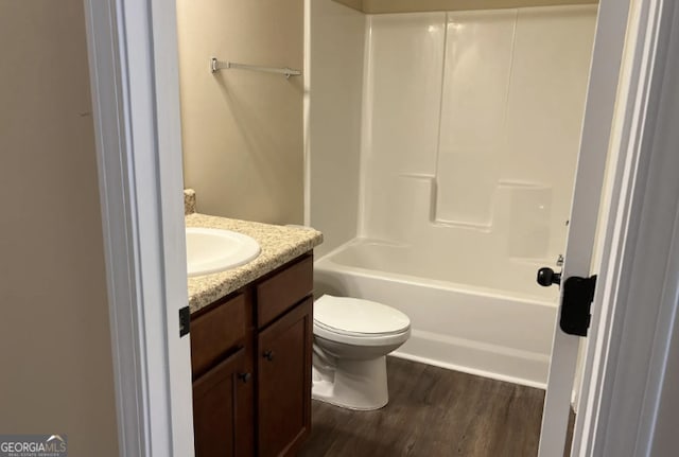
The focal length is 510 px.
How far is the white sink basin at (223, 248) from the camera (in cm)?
160.4
